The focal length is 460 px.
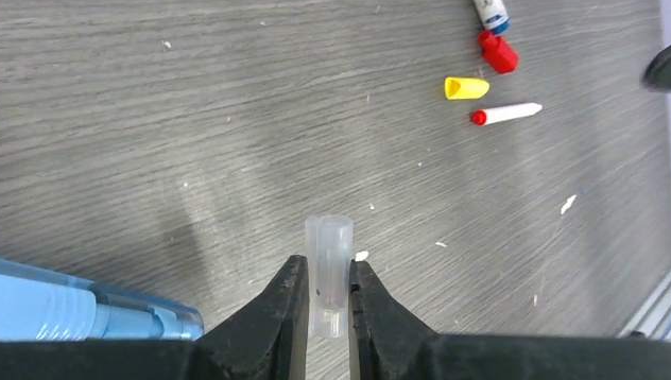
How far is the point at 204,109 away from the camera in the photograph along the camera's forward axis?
18.2 cm

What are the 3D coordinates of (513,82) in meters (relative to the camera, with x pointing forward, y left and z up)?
(0.327, -0.125, 0.076)

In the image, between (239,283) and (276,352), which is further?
(239,283)

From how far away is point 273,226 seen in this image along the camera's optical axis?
201 mm

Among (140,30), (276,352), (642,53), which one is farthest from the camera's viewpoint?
(642,53)

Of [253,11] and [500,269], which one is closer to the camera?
[253,11]

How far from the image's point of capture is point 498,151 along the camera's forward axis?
315mm

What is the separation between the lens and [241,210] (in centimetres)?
19.1

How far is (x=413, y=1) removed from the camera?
0.262m

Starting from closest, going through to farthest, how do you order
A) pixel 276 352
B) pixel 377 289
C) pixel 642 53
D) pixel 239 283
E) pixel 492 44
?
pixel 276 352 < pixel 377 289 < pixel 239 283 < pixel 492 44 < pixel 642 53

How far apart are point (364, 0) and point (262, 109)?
8.7 cm

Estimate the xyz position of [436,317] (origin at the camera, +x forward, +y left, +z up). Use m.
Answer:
(0.269, -0.060, -0.076)

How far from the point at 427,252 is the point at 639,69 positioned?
385 mm

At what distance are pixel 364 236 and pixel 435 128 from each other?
0.083m

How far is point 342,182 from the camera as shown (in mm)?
226

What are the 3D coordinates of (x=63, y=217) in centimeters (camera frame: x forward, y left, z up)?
(15.0, 9.0, -0.9)

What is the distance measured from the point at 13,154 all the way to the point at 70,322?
0.055 meters

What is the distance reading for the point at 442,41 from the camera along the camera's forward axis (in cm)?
27.7

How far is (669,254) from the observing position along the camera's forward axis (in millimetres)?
554

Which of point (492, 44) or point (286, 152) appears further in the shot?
point (492, 44)

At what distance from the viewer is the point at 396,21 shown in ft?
0.830

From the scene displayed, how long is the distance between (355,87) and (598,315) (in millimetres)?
341

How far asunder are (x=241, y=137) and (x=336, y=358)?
11.5 centimetres
